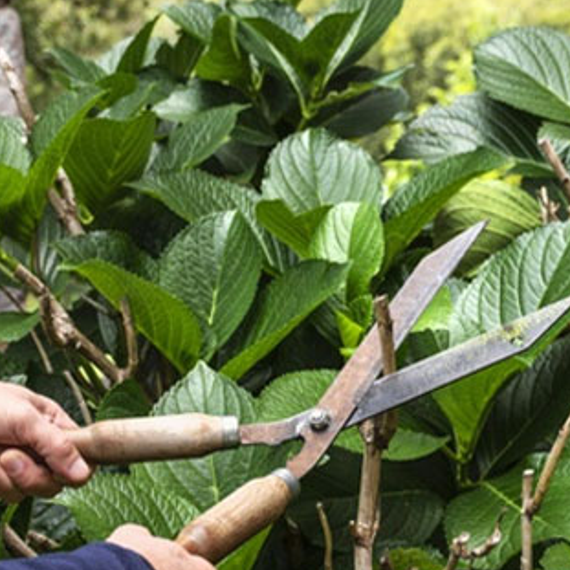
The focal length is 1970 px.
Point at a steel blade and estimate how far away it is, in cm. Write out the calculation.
Pixel: (371, 352)
Endpoints: (290, 470), (482, 222)
Size in pixels = √((482 − 290)² + (470 − 222)²) = 314 px
Physical size ≈ 24.4 cm
Distance from the camera = focal length × physical size / size in pixels = 1970 × 24.4 / 314 = 153.1 cm
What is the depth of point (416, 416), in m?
1.753
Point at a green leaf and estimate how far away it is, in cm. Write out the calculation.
Pixel: (506, 303)
Endpoints: (449, 420), (563, 226)
Size in pixels = √((563 − 449)² + (420 − 226)²) = 225 px
Physical size ≈ 19.8 cm
Distance from the camera = focal length × physical size / size in pixels = 1970 × 19.8 / 225 = 173.4 cm
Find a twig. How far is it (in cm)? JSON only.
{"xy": [372, 471], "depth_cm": 154.6}
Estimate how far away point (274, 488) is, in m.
1.452
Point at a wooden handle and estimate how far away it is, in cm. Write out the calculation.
Pixel: (154, 438)
Endpoints: (72, 442), (237, 431)
Size in pixels = √((237 − 72)² + (442 − 431)²) = 165 px
Physical size ≈ 12.4 cm
Distance from the camera = focal length × physical size / size in pixels = 1970 × 12.4 / 165 = 148.0 cm
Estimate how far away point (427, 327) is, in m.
1.767
